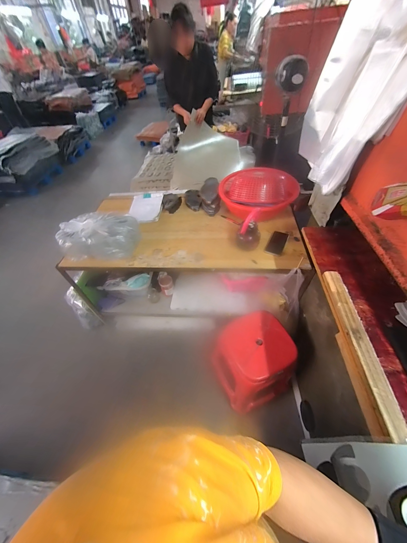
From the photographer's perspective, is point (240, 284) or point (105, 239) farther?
point (240, 284)

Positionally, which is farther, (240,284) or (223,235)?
(240,284)

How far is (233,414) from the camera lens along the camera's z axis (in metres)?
1.140

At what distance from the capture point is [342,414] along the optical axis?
72.7 cm

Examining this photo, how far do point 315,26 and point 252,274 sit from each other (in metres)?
1.712

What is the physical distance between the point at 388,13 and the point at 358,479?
0.978 meters

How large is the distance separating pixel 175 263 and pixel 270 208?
544 millimetres

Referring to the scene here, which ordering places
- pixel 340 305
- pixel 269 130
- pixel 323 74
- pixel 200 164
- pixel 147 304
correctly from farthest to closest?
pixel 269 130
pixel 200 164
pixel 147 304
pixel 323 74
pixel 340 305

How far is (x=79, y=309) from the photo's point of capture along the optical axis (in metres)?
1.461

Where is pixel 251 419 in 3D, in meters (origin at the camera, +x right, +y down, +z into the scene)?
(0.263, 0.812, 1.118)

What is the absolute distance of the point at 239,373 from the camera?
0.916m

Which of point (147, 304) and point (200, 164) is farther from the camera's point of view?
point (200, 164)

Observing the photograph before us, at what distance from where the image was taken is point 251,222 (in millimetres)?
889

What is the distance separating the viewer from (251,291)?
1.219 metres

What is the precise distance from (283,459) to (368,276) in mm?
519

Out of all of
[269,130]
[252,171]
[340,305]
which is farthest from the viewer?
[269,130]

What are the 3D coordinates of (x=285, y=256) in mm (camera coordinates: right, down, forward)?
(379, -70, 946)

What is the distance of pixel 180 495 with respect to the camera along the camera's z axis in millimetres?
168

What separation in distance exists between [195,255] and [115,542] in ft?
3.089

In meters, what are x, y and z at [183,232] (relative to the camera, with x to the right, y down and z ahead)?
(-0.114, -0.221, 1.154)

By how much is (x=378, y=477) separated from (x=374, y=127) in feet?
2.399

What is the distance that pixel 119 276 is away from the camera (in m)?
1.333

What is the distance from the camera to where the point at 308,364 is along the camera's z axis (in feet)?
3.391
